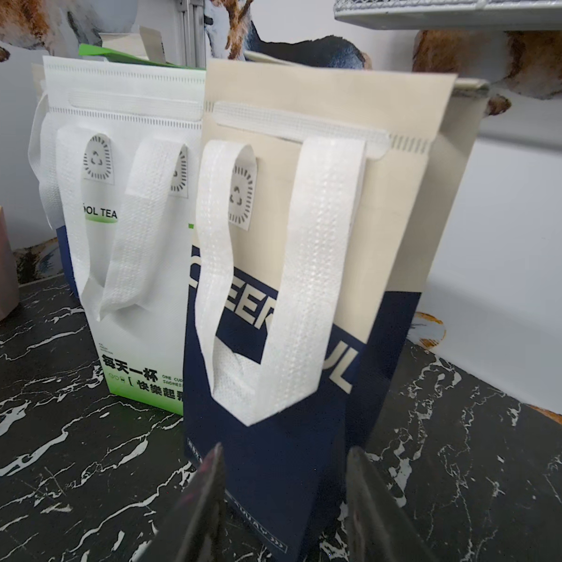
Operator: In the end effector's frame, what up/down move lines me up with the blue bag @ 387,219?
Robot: Up: 5.7 cm.
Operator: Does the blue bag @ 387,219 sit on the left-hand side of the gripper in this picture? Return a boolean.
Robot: false
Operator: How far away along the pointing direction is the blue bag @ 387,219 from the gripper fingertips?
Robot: 5.1 cm.
